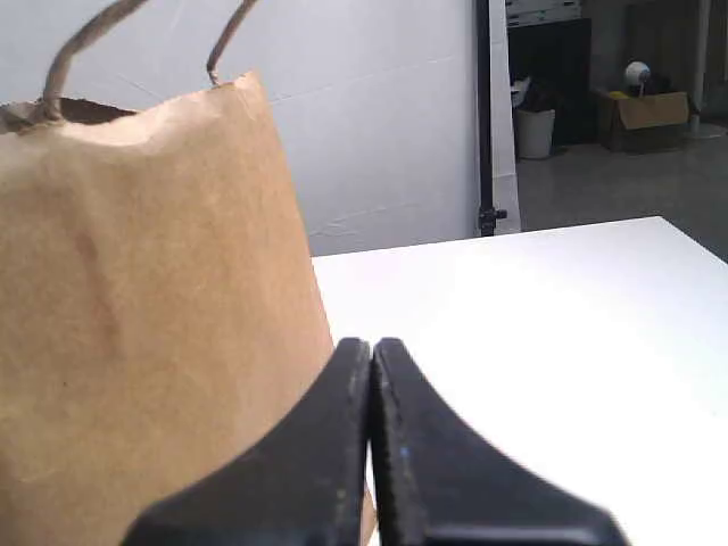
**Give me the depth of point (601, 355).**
457 millimetres

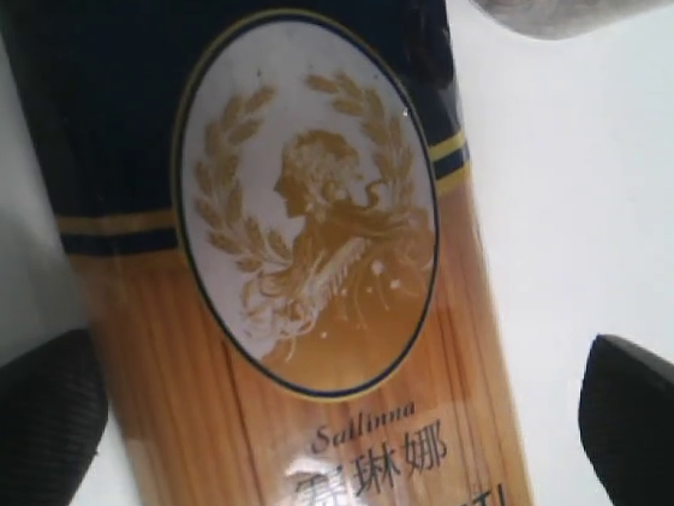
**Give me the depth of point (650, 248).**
170 millimetres

